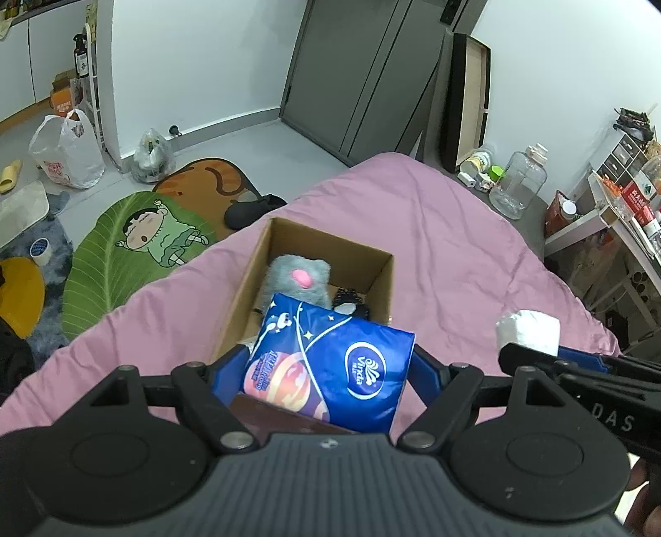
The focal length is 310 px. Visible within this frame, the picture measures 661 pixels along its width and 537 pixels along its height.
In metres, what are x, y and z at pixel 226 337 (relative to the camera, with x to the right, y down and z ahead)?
(-0.094, 0.062, 0.265)

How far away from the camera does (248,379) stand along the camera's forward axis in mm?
121

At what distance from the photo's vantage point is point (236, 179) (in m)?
1.19

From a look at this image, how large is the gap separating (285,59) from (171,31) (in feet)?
2.18

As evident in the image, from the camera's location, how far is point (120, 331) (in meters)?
0.30

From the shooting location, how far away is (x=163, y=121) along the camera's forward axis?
105.1 centimetres

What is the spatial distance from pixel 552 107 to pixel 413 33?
0.59 metres

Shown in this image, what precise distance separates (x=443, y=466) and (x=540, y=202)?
1.17m

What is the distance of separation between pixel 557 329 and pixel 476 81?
99.3cm

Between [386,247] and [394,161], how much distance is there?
0.28 metres

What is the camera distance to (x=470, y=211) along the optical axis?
624mm

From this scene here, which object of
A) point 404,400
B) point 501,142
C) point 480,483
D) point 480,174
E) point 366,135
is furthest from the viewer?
point 366,135

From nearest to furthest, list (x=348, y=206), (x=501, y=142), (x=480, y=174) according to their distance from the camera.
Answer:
(x=348, y=206), (x=480, y=174), (x=501, y=142)

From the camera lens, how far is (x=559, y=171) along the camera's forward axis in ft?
2.80

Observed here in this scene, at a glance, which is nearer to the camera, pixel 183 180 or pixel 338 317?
pixel 338 317

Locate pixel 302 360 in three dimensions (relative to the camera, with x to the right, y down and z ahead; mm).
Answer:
(-12, 38, 125)

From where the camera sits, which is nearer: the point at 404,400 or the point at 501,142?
the point at 404,400

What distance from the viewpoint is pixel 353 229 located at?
50.7 cm

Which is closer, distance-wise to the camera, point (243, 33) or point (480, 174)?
point (480, 174)

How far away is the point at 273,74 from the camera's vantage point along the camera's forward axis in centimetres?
132.0

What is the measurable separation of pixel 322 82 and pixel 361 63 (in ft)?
0.80

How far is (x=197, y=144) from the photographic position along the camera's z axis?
1268 millimetres

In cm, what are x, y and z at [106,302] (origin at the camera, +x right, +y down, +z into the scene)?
(-64.9, 9.6, 72.6)
